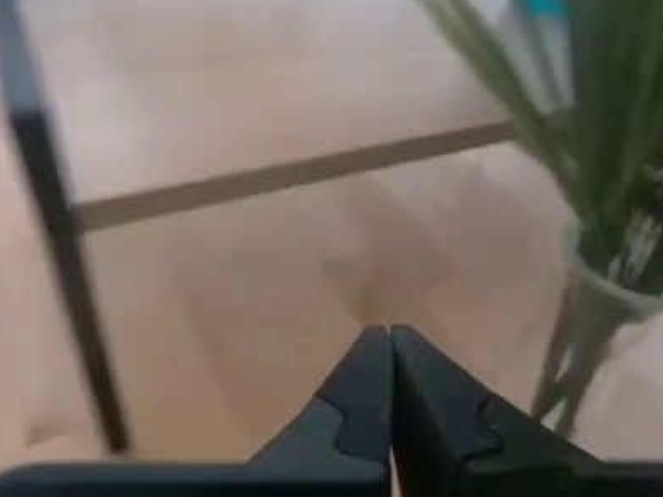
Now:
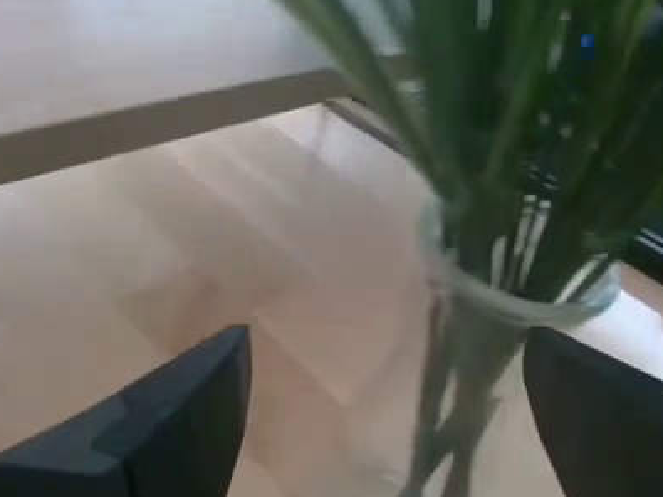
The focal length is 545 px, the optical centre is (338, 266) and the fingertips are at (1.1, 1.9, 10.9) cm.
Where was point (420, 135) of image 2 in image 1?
[569, 178]
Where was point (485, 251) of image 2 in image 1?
[606, 259]
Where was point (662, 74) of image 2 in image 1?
out of view
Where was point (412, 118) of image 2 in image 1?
[565, 168]
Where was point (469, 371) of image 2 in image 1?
[584, 342]
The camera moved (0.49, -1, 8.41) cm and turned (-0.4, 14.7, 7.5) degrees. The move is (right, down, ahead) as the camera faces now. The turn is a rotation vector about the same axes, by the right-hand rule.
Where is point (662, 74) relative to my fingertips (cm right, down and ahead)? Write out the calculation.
Match in image 1: out of view, so can't triangulate
Depth ≈ 9.2 cm
Right of the camera = (x − centre x) × depth ÷ focal length = (662 − 338) × 9.2 ÷ 545 = 5.5 cm
Down from the camera = (y − centre y) × depth ÷ focal length = (74 − 266) × 9.2 ÷ 545 = -3.2 cm
Offset = (right, down, depth) − fingertips = (5.5, -3.2, 9.2) − (1.1, 1.9, 10.9) = (4.4, -5.1, -1.7) cm
Would the fingertips close on that exact spot? no
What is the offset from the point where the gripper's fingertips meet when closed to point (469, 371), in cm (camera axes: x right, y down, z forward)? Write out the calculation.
Match in image 1: (584, 342)
Lens distortion: small
Without the rotation = (584, 342) rotated by (0.4, -14.7, -7.5) degrees = (437, 311)
Parallax in y = 311 − 371 = -60 px
Pixels from centre = 311 − 266 = 45 px
Depth = (focal length × move down − pixels from centre × move ahead) ÷ parallax = (545 × (-1) − 45 × 8.41) ÷ (-60) = (-545 − 378.45) ÷ (-60) = -923.45 ÷ (-60) = 15.4 cm
Right of the camera = (x − centre x) × depth ÷ focal length = (469 − 338) × 15.4 ÷ 545 = 3.7 cm
Down from the camera = (y − centre y) × depth ÷ focal length = (371 − 266) × 15.4 ÷ 545 = 3.0 cm
Offset = (right, down, depth) − fingertips = (3.7, 3.0, 15.4) − (1.1, 1.9, 10.9) = (2.6, 1.1, 4.5) cm
Would the fingertips close on that exact spot? no
